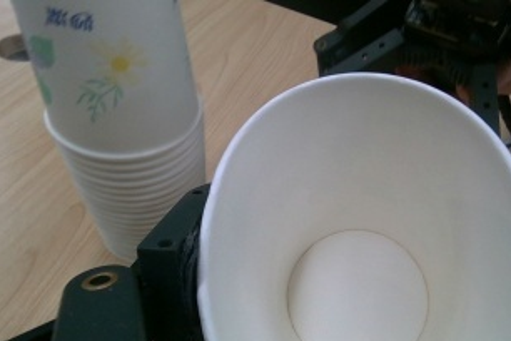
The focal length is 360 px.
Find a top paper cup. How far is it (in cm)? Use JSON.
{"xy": [107, 47], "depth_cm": 13.1}
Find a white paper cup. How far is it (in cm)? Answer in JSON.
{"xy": [373, 269], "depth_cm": 11.4}
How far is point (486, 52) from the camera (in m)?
0.171
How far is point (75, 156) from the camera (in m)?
0.165
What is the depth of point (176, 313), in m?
0.071
